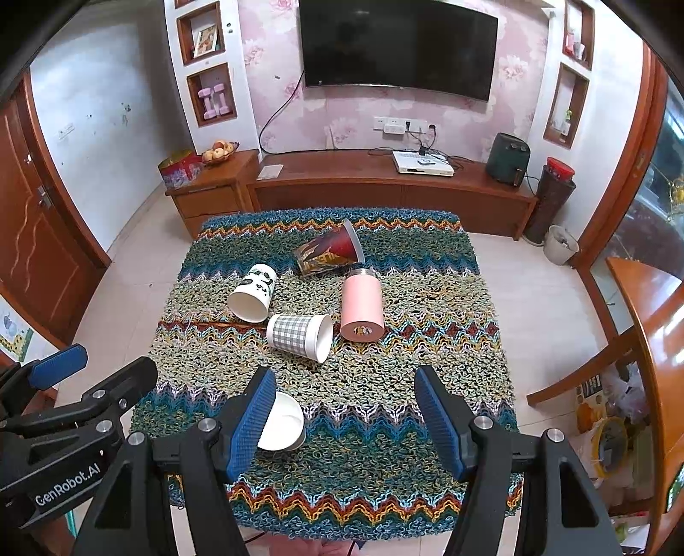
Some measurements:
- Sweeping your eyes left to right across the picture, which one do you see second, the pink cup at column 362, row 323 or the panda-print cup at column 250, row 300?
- the pink cup
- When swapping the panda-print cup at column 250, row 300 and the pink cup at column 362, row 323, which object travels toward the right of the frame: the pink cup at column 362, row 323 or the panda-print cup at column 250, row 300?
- the panda-print cup
